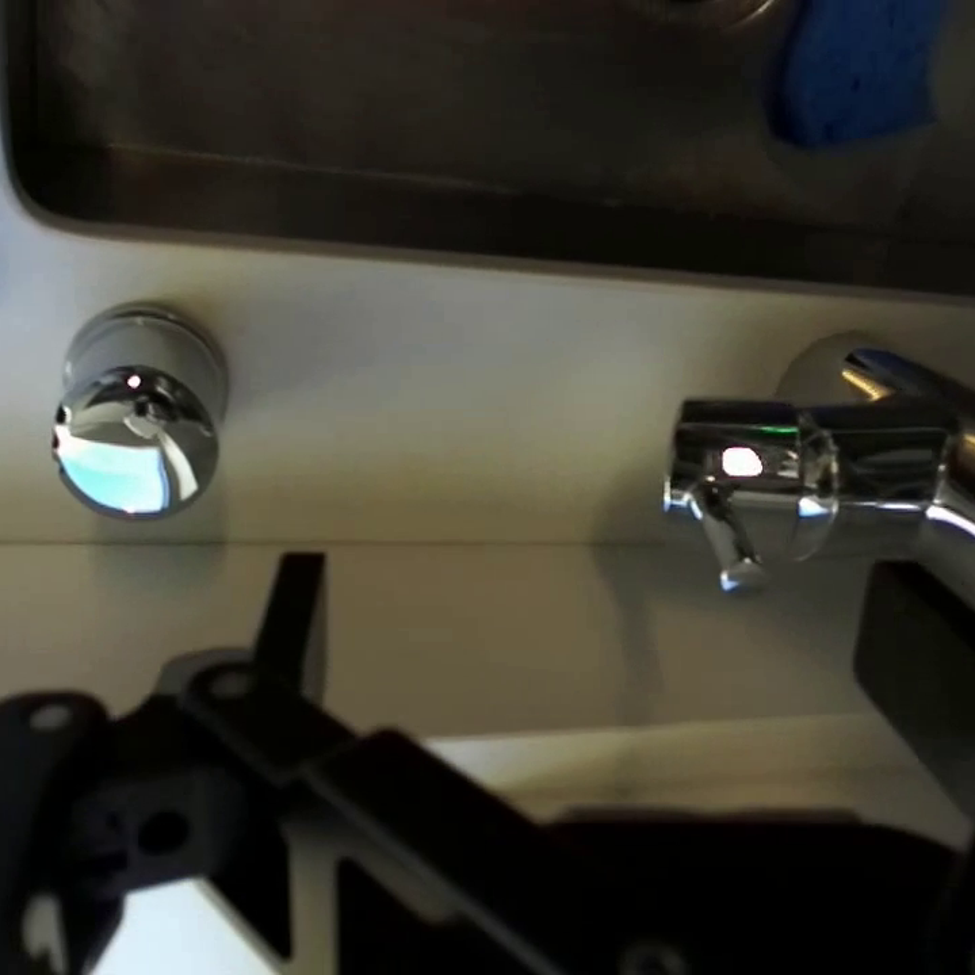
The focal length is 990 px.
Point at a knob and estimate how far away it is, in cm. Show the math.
Location: (142, 374)
Edges: (61, 400), (220, 423)
Apparent size = √((220 - 61)² + (423 - 400)²) = 161 px
Real size ≈ 3.8 cm
Depth = focal length × real size / apparent size = 990 × 3.8 / 161 = 23.4 cm
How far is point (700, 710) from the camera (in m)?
0.282
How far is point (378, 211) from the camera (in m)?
0.424
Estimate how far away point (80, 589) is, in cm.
29.3
